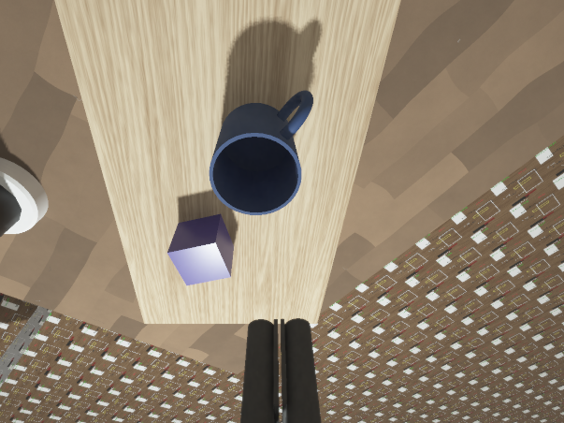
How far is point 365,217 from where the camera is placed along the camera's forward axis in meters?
0.39

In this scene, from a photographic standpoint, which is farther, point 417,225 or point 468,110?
point 417,225

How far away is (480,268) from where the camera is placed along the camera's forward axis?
4.552ft

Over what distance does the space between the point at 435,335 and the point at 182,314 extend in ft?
5.50

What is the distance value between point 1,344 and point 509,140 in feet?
7.05

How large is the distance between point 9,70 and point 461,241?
4.789 feet

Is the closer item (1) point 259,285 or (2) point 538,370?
(1) point 259,285

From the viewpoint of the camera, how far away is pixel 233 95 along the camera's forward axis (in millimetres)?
292

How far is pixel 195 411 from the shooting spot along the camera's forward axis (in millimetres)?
2027

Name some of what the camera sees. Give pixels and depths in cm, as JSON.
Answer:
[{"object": "cube", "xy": [202, 250], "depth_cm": 32.8}, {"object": "mug", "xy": [258, 160], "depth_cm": 32.7}]

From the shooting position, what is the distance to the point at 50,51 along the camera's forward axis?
0.26 m

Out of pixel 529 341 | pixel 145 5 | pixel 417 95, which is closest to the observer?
pixel 145 5

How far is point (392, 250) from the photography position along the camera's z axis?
0.42 m

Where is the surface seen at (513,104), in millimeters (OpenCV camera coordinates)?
(245, -113, 316)

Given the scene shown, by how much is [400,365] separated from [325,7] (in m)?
2.08

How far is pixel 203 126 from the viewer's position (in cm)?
30.7

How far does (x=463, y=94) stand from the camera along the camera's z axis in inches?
12.11

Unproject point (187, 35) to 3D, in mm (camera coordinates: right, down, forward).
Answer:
(-82, -153, 261)
